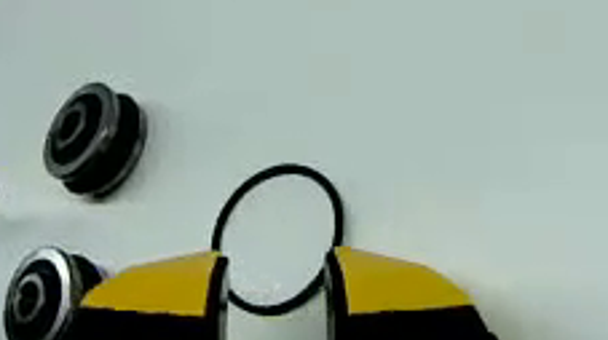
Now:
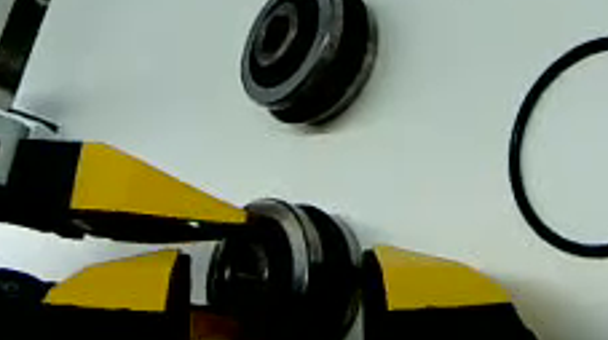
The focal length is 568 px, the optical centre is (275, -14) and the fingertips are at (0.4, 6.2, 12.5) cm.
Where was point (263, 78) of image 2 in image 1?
[58, 157]
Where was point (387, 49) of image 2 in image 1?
[151, 145]
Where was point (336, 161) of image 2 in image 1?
[102, 225]
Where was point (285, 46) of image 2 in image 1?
[75, 135]
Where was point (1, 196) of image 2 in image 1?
out of view
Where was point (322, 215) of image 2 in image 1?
[88, 264]
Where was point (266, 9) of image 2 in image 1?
[67, 104]
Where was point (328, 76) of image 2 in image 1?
[102, 162]
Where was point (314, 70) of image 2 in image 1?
[93, 157]
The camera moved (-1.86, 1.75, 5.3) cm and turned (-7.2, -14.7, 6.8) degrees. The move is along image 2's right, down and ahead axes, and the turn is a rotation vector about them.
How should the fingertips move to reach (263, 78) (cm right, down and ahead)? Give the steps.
In image 1: (58, 157)
Lens distortion: too large to triangulate
Depth ≈ 16.4 cm
Right of the camera = (x - centre x) × depth / focal length = (263 - 275) × 16.4 / 568 = -0.3 cm
Down from the camera = (y - centre y) × depth / focal length = (78 - (-14)) × 16.4 / 568 = 2.7 cm
Offset = (right, down, depth) - fingertips = (-0.3, 2.7, 16.4) - (0.4, 6.2, 12.5) = (-0.7, -3.5, 3.9) cm
Would the fingertips close on that exact spot? no
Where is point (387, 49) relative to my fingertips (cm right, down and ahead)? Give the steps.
In image 1: (151, 145)
Lens distortion: too large to triangulate
Depth ≈ 15.6 cm
Right of the camera = (x - centre x) × depth / focal length = (387 - 275) × 15.6 / 568 = 3.1 cm
Down from the camera = (y - centre y) × depth / focal length = (49 - (-14)) × 15.6 / 568 = 1.7 cm
Offset = (right, down, depth) - fingertips = (3.1, 1.7, 15.6) - (0.4, 6.2, 12.5) = (2.7, -4.5, 3.1) cm
Would the fingertips close on that exact spot? no
